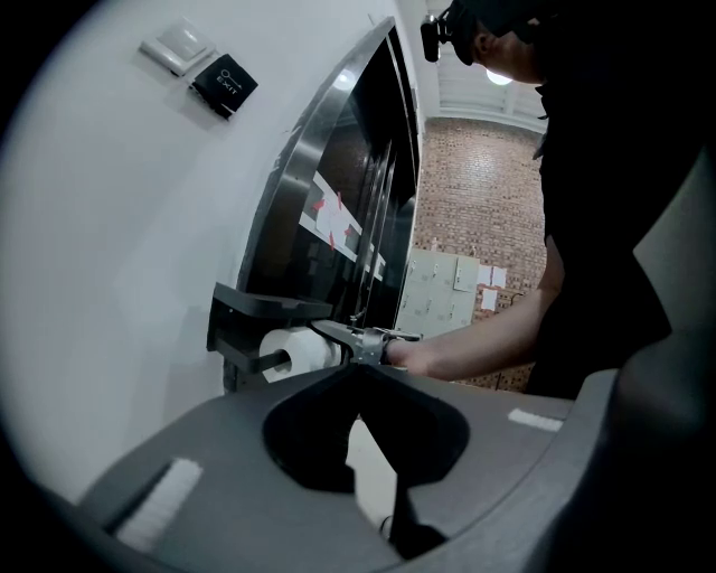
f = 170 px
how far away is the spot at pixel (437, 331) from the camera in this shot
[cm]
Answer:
~201.1 cm.
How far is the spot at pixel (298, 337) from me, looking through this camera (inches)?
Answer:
~7.5 in.
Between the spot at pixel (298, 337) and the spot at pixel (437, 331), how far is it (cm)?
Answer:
~219.4 cm.
